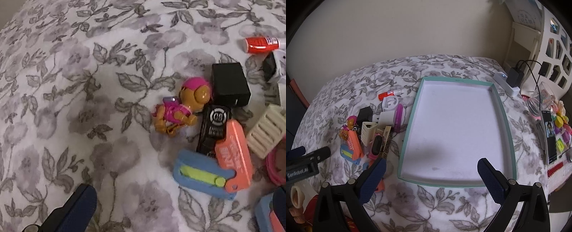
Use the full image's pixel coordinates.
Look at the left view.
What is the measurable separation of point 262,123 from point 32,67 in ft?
1.37

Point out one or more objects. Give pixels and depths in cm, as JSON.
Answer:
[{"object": "red glue bottle", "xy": [263, 44], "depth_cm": 24.8}, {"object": "cream ribbed clip", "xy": [268, 131], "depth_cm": 17.6}, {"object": "black charger", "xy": [230, 88], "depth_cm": 22.0}]

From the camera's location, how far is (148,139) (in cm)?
24.9

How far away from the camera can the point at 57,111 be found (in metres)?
0.31

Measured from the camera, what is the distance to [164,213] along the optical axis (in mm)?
206

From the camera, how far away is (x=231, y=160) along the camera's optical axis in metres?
0.18

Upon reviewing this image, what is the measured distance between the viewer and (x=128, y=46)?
33.2 cm

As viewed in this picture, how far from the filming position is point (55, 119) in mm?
304

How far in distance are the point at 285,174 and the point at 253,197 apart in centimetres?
4.7

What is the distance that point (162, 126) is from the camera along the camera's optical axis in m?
0.23

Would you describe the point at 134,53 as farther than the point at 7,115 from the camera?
No

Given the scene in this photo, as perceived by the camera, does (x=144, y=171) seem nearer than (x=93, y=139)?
Yes

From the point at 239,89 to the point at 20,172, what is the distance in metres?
0.33

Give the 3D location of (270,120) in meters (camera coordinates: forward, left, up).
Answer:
(0.174, -0.121, -0.003)

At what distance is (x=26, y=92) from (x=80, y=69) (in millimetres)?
125

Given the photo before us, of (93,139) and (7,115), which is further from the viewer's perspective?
(7,115)

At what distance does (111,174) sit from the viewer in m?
0.24

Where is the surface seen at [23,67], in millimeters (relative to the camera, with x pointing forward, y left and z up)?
(403, 270, 109)
